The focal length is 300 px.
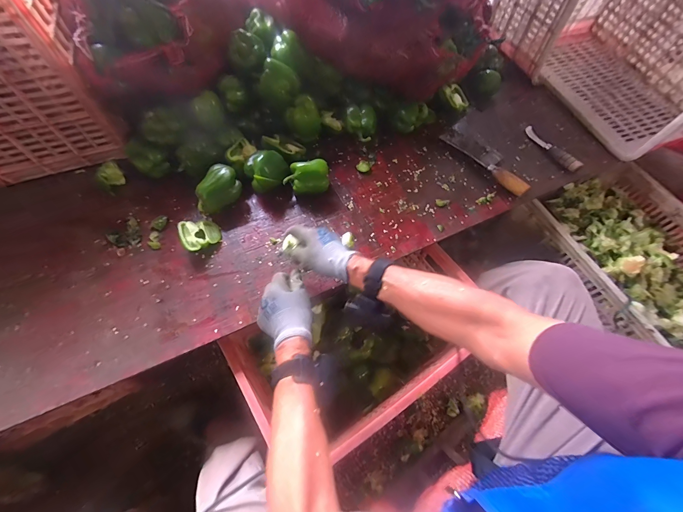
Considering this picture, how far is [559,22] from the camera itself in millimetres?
753

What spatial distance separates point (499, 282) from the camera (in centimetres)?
63.4

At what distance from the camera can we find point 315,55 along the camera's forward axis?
0.715m

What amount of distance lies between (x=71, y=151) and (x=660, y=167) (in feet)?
6.203

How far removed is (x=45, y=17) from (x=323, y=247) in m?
0.637

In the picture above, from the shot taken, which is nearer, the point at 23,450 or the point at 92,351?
the point at 92,351

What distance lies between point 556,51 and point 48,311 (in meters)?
1.376

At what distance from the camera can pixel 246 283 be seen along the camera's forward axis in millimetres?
563

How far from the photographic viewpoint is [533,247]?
81.6cm

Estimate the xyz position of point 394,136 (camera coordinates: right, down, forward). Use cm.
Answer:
(13.9, -31.5, 77.5)

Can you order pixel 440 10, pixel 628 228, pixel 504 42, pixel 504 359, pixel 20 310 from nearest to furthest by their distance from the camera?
1. pixel 504 359
2. pixel 20 310
3. pixel 440 10
4. pixel 628 228
5. pixel 504 42

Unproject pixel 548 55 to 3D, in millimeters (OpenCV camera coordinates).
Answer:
(593, -577, 848)

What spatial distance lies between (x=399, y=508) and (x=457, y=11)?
3.675ft

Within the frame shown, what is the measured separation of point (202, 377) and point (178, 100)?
0.712m

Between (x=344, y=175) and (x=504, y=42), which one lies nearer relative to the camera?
(x=344, y=175)

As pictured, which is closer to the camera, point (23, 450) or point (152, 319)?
point (152, 319)

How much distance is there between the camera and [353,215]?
0.654 metres

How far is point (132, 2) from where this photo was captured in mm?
533

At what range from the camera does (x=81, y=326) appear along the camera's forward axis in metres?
0.508

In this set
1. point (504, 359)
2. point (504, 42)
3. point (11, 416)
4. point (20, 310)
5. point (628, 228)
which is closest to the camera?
point (504, 359)

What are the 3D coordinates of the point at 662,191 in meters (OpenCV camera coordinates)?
(0.837, -0.167, 0.769)

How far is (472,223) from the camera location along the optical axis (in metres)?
0.649

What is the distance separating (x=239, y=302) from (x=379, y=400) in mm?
387
